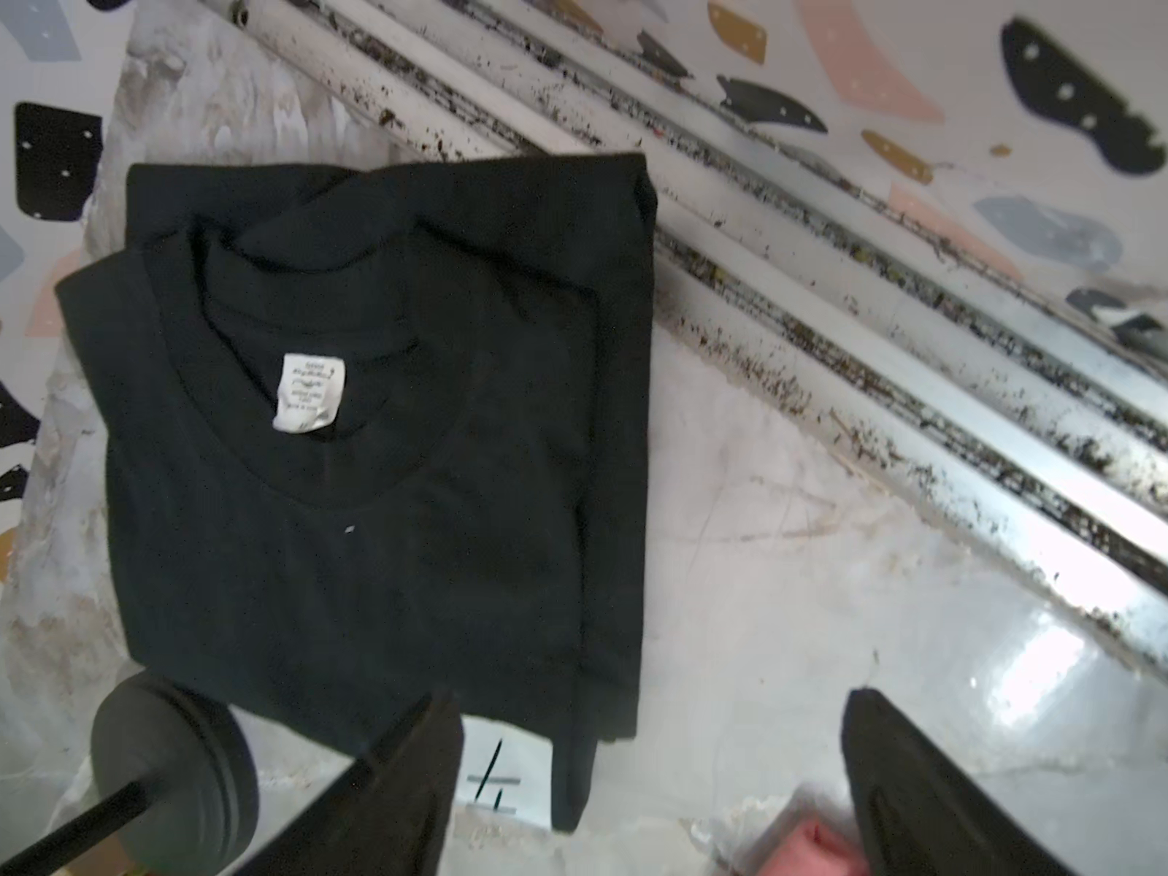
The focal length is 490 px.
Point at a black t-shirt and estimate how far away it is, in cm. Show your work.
Pixel: (389, 531)
Endpoints: (346, 754), (357, 170)
Apparent size = √((357 - 346)² + (754 - 170)²) = 584 px
Actual size ≈ 21.9 cm
Depth = focal length · actual size / apparent size = 490 · 21.9 / 584 = 18.4 cm
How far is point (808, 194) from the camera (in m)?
0.195
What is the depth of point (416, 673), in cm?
19.7
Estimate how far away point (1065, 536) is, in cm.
16.0
